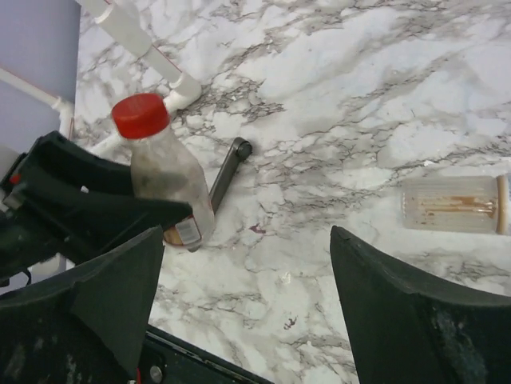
<question>right or left: the red cap at [140, 116] position relative to gripper in the photo?</question>
<answer>left</answer>
<question>in the photo, which way should the gripper shift sideways to get in line with the bottle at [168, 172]?</question>
<answer>left</answer>
